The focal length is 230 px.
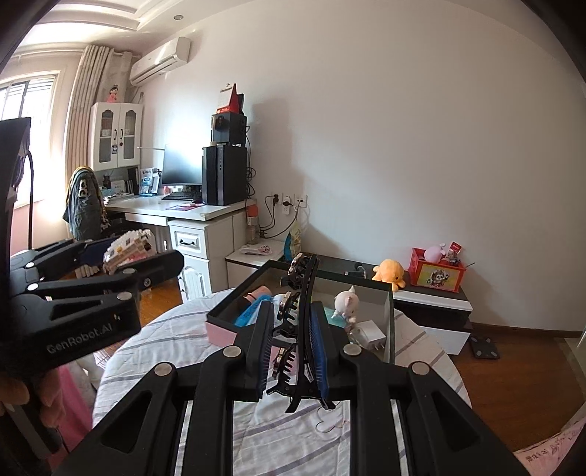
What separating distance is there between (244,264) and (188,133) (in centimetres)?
126.9

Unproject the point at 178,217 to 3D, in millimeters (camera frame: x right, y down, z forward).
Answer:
(-647, -123, 1174)

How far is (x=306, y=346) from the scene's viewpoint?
0.095 m

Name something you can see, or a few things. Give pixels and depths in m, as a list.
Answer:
- white pig figurine (345, 303): 0.342 m
- white charger (369, 332): 0.336 m
- box (231, 305): 0.371 m
- round table (165, 330): 0.330 m

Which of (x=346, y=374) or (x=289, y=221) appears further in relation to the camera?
(x=289, y=221)

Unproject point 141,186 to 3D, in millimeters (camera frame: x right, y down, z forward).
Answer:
(-1534, -554, 1914)

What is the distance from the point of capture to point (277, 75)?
1309mm

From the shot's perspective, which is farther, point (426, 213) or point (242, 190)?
point (242, 190)

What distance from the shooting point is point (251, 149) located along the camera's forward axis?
1508mm

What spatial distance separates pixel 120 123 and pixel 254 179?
1.643 m

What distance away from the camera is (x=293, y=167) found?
57.00 inches

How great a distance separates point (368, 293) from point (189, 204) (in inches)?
50.15

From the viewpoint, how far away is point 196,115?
158.8 centimetres

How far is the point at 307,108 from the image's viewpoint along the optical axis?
1.314 metres

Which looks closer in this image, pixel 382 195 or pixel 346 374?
pixel 346 374

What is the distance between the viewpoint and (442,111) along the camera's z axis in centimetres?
103.0

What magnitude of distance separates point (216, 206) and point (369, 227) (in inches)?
37.66

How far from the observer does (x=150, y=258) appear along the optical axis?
0.382 ft
